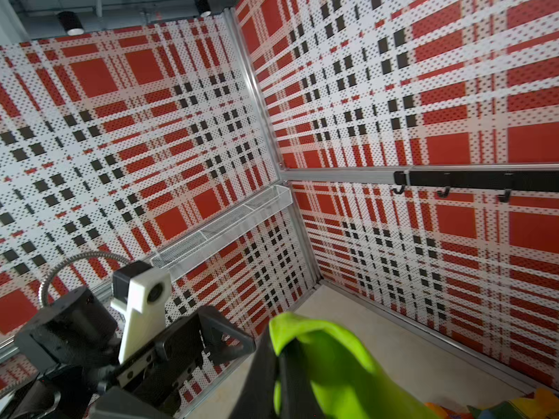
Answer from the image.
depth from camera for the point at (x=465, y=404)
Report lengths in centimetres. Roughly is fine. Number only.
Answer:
51
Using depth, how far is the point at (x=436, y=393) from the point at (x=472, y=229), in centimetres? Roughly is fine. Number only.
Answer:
36
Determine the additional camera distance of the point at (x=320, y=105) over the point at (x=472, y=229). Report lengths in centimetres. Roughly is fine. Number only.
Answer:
13
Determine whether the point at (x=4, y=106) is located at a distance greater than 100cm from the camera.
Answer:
no
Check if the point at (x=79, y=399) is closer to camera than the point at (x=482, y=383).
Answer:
yes
